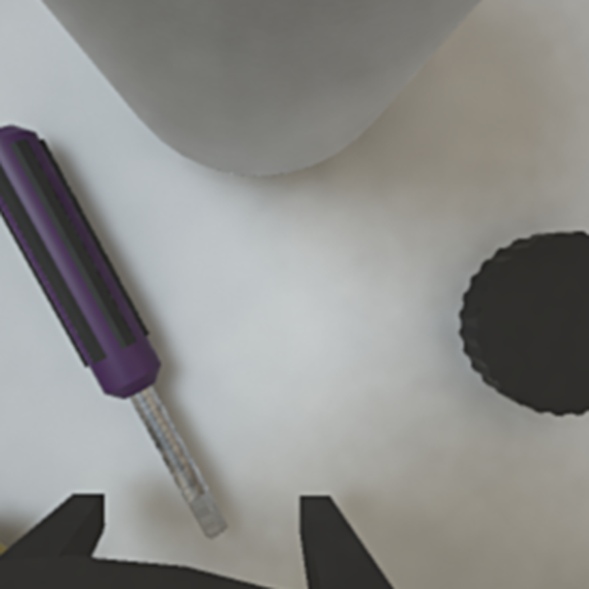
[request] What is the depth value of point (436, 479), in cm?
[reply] 14.7
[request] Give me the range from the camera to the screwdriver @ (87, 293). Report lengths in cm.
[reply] 12.4
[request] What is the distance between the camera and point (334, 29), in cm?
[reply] 5.1
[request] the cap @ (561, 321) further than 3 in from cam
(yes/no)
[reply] yes
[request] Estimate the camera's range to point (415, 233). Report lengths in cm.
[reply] 14.3
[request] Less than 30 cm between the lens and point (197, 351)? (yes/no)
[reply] yes
